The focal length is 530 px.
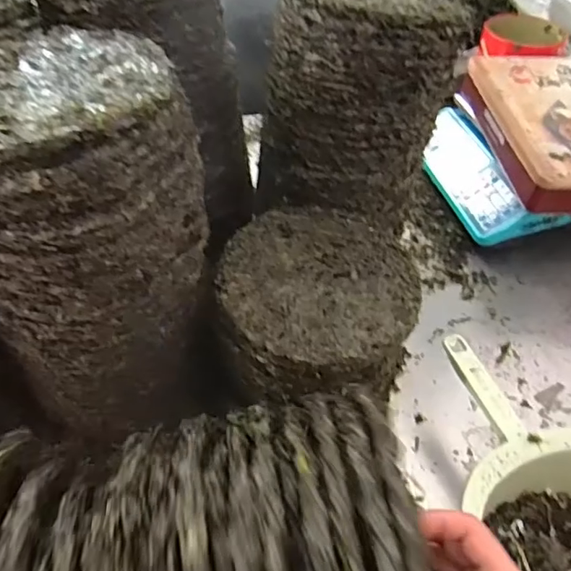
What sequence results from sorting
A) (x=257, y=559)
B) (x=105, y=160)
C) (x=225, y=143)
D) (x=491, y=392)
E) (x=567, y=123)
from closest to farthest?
(x=257, y=559) < (x=105, y=160) < (x=491, y=392) < (x=225, y=143) < (x=567, y=123)

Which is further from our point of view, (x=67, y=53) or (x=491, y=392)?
(x=491, y=392)

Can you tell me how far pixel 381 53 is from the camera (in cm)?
51.0

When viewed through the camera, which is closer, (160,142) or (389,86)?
(160,142)

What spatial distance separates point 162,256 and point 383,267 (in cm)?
22.7

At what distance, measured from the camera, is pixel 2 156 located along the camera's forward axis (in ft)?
1.134

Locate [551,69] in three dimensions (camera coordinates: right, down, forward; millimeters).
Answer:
(493, -397, 955)

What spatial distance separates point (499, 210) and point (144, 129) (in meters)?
0.623

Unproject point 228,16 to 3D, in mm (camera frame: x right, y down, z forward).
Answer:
(-169, -821, 1669)

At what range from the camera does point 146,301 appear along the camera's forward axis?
47.0 centimetres

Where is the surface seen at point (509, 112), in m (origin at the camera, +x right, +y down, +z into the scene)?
(0.358, -0.274, 0.828)

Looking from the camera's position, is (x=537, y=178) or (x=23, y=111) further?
(x=537, y=178)

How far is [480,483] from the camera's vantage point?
46.8 cm

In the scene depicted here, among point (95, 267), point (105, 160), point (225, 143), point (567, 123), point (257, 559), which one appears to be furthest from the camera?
point (567, 123)

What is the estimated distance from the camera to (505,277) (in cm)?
80.3

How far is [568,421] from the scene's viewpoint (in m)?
0.627

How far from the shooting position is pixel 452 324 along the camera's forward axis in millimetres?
739

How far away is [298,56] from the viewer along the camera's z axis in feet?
1.782

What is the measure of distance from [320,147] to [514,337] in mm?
387

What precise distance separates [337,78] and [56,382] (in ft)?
1.309

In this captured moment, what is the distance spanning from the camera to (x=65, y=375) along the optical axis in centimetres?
50.4

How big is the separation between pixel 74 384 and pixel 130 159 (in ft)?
0.795

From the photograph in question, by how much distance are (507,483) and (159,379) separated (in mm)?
382
